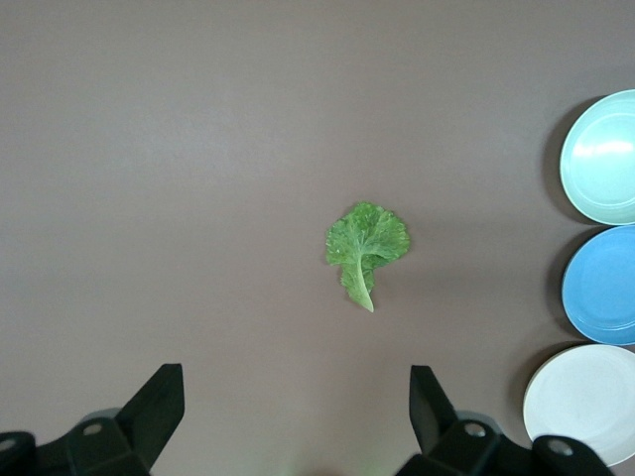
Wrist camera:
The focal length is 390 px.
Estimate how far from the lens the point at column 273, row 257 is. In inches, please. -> About 25.0 in.
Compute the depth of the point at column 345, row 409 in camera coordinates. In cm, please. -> That's 67.9 cm.
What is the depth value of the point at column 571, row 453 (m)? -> Roughly 0.093 m from the viewpoint.
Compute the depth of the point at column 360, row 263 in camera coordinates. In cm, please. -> 61.4 cm or so.
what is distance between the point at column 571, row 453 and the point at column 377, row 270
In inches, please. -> 21.4 in or so.
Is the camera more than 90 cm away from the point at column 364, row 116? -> nope
